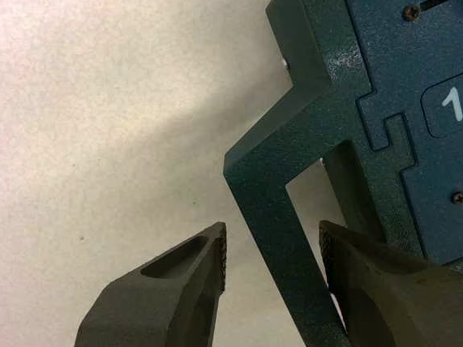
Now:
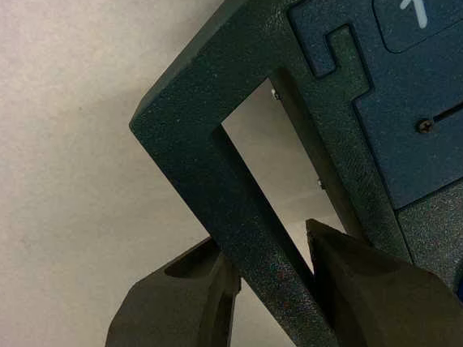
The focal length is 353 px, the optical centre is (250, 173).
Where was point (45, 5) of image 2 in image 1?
[158, 241]
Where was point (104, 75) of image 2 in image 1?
hidden
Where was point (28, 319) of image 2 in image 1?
out of view
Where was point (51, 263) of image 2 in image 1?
out of view
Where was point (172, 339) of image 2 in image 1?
on the gripper
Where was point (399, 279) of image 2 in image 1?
on the gripper
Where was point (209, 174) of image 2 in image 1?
moved
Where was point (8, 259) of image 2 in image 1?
out of view
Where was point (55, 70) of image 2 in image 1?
hidden
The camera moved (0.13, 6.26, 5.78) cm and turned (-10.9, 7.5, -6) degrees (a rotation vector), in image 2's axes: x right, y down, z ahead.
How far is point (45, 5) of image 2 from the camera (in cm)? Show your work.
Same point in image 1: (158, 241)
Lens distortion: small
Without the rotation = (158, 241) rotated by (10.9, -7.5, 6) degrees = (105, 162)
Shift in y = 162 − 5 = 157 px
Pixels from centre = 162 − 173 = -11 px
Depth = (focal length × move down − pixels from centre × move ahead) ÷ shift = (353 × 6.26 − (-11) × 5.78) ÷ 157 = (2209.78 − (-63.58)) ÷ 157 = 2273.36 ÷ 157 = 14.5 cm
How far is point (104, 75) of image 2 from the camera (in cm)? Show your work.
Same point in image 1: hidden, so can't triangulate
Estimated depth ≈ 15.7 cm
